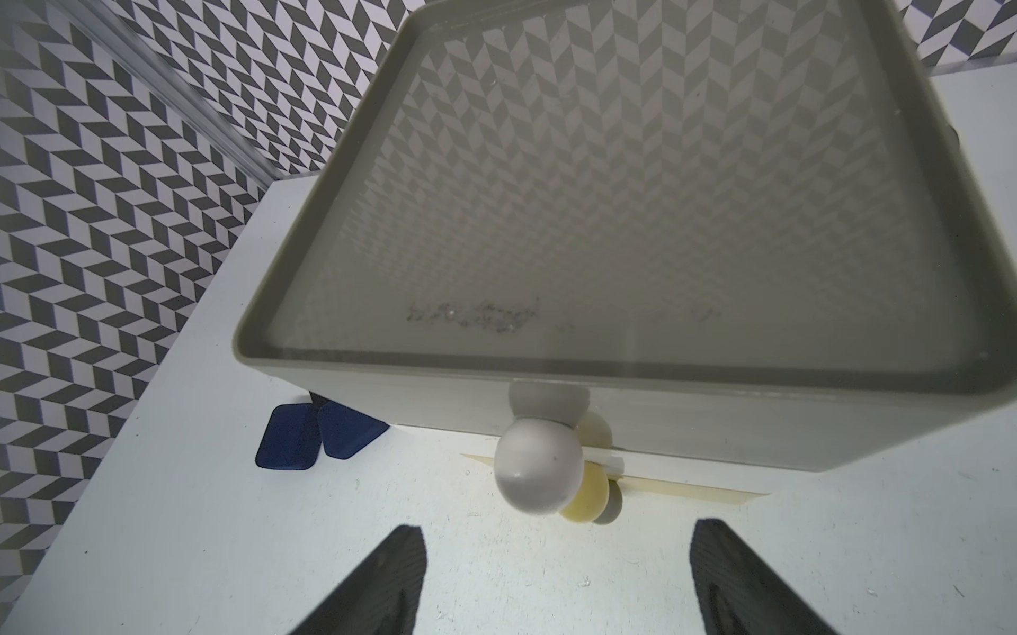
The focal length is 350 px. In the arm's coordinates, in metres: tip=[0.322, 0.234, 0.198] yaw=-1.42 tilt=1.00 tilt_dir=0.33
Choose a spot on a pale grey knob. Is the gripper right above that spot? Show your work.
Pale grey knob: pixel (539, 472)
Where the gripper would land: (612, 542)
Gap right in the image: about -0.004 m
Gap up in the image: about 0.016 m
Image right, in the arm's axes = (cos(yaw), sin(yaw)) = (cos(-1.42), sin(-1.42)) = (0.150, -0.989)
Image up, in the arm's axes = (-sin(yaw), cos(yaw)) = (0.989, 0.150)
Move = gap right * image right + gap up * image up = -0.004 * (0.150, -0.989) + 0.016 * (0.989, 0.150) = (0.015, 0.006) m
New position = tip + move = (0.322, 0.234) + (0.015, 0.006) = (0.337, 0.240) m
Length of the move = sqrt(0.015^2 + 0.006^2) = 0.016 m
Lined up (within 0.02 m)? 0.016 < 0.02, so yes
